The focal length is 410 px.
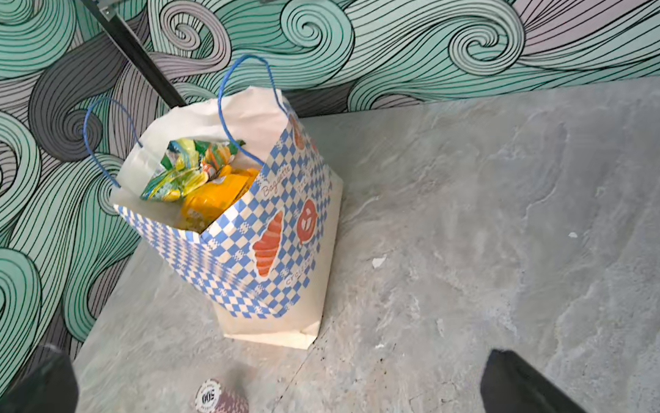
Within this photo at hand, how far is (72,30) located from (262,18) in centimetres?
41.5

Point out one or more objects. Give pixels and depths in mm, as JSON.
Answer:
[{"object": "poker chips", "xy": [220, 403], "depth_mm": 556}, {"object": "paper bag", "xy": [250, 253], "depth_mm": 467}]

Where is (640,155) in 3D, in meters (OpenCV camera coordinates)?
(0.394, -0.068, 0.584)

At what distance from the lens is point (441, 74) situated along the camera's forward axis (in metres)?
0.756

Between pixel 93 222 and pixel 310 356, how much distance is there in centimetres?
56.4

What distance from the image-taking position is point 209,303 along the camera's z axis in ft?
2.380

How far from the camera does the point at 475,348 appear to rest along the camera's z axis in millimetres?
537

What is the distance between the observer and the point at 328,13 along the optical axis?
709 millimetres

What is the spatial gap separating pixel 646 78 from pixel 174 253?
702 millimetres

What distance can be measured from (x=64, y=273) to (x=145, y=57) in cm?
48.6

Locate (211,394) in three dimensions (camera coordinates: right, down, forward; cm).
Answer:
(-15.7, 22.3, 55.8)

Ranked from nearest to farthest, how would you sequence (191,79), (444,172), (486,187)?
(486,187)
(444,172)
(191,79)

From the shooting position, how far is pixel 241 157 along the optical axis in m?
0.642

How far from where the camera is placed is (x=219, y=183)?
591mm

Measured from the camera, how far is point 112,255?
2.954ft

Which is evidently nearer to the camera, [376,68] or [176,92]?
[376,68]

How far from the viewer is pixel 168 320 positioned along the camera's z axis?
742 mm

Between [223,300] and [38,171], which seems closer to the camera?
[223,300]
